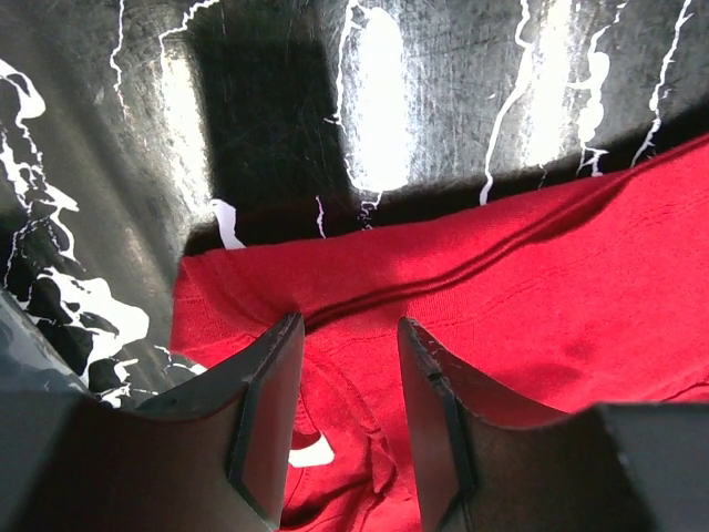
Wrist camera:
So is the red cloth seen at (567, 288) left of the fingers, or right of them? right
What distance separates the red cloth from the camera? 16.4 centimeters
